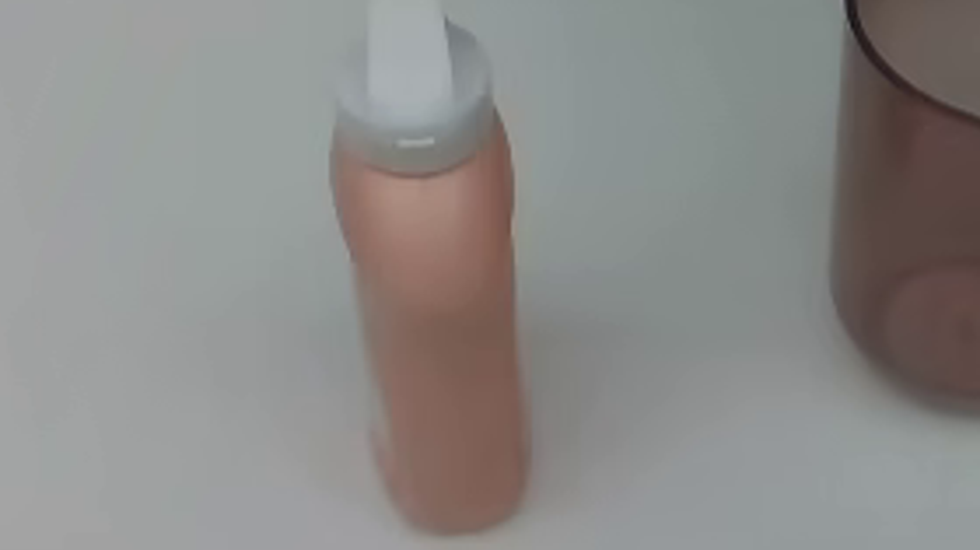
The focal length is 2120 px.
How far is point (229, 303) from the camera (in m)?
0.480
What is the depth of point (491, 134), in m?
0.381
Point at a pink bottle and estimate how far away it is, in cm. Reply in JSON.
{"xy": [421, 155], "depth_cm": 37.1}
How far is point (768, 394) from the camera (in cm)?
46.4
